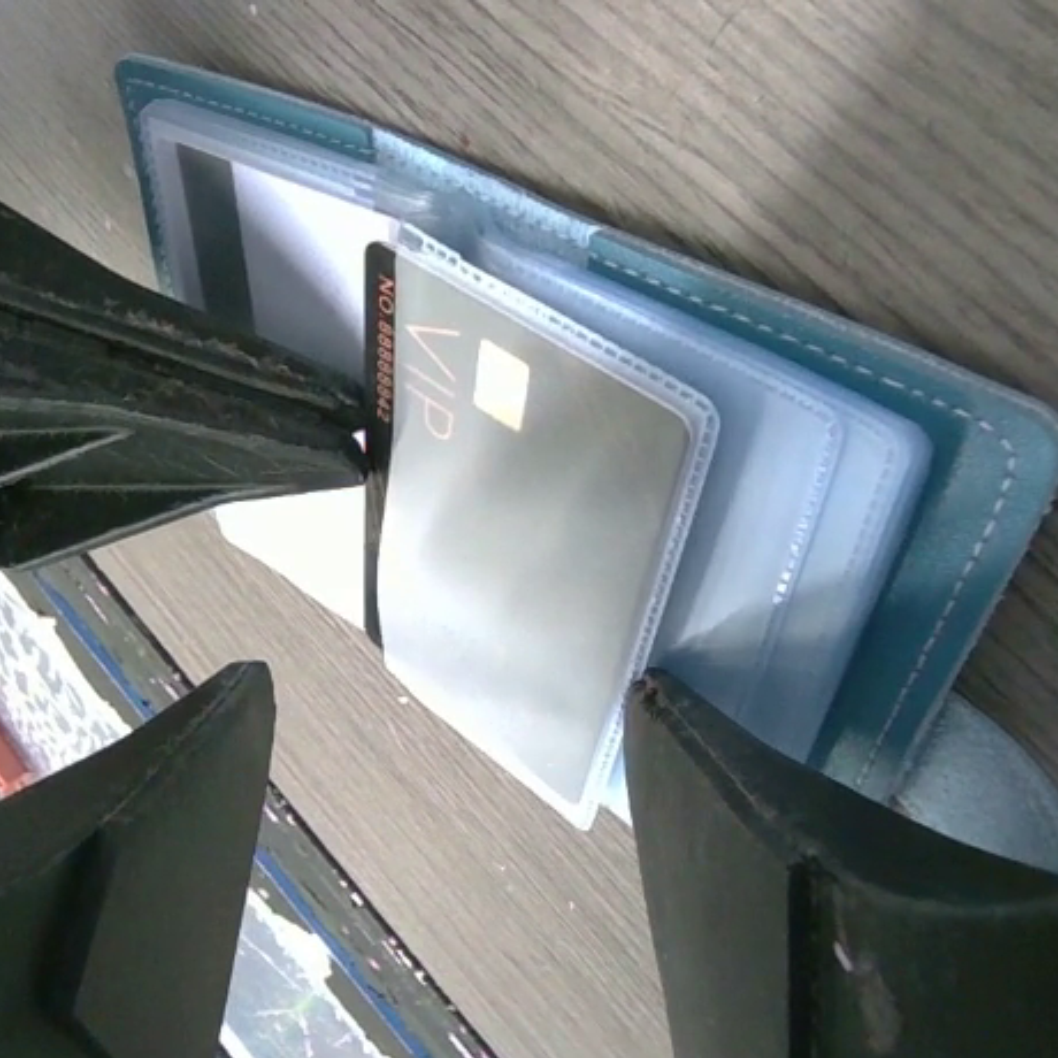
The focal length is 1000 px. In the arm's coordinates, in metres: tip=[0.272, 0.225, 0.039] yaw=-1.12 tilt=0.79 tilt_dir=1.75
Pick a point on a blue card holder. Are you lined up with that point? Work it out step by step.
Blue card holder: at (971, 509)
Going straight down, the gripper lands at: (515, 630)
Gap right in the image ~ 0.055 m
Gap up in the image ~ 0.049 m
Image right, in the arm's axes = (cos(yaw), sin(yaw)) = (cos(-1.12), sin(-1.12)) = (0.436, -0.900)
Image up, in the arm's axes = (-sin(yaw), cos(yaw)) = (0.900, 0.436)
Move = gap right * image right + gap up * image up = 0.055 * (0.436, -0.900) + 0.049 * (0.900, 0.436) = (0.068, -0.028) m
Target = tip + move = (0.272, 0.225) + (0.068, -0.028) = (0.340, 0.197) m
Length of the move = sqrt(0.068**2 + (-0.028)**2) = 0.074 m
Lined up (within 0.02 m)? 0.074 >= 0.02, so no
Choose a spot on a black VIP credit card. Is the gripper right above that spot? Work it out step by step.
Black VIP credit card: at (532, 530)
Going straight down, the gripper lands at: (515, 630)
Gap right in the image ~ 0.002 m
Gap up in the image ~ 0.021 m
Image right, in the arm's axes = (cos(yaw), sin(yaw)) = (cos(-1.12), sin(-1.12)) = (0.436, -0.900)
Image up, in the arm's axes = (-sin(yaw), cos(yaw)) = (0.900, 0.436)
Move = gap right * image right + gap up * image up = 0.002 * (0.436, -0.900) + 0.021 * (0.900, 0.436) = (0.020, 0.007) m
Target = tip + move = (0.272, 0.225) + (0.020, 0.007) = (0.292, 0.232) m
Length of the move = sqrt(0.020**2 + 0.007**2) = 0.021 m
Lined up (within 0.02 m)? 0.021 >= 0.02, so no
